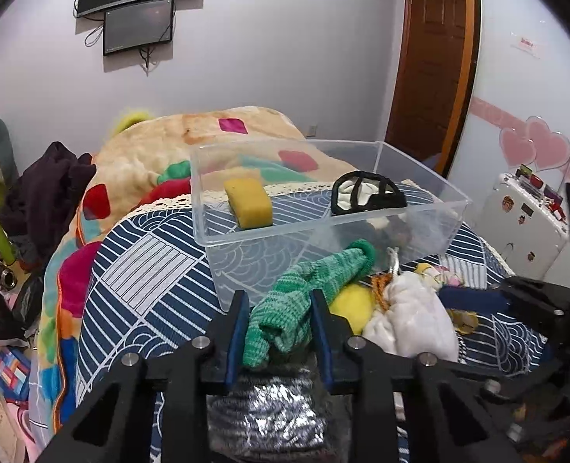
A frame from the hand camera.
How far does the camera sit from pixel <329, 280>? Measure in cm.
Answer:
12.5
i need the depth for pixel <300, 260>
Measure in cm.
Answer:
15.0
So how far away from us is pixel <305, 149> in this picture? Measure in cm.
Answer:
27.1
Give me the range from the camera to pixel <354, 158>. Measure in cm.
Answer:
30.1
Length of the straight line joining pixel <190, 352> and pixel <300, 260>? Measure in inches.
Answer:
3.7
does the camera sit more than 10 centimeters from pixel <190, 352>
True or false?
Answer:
false
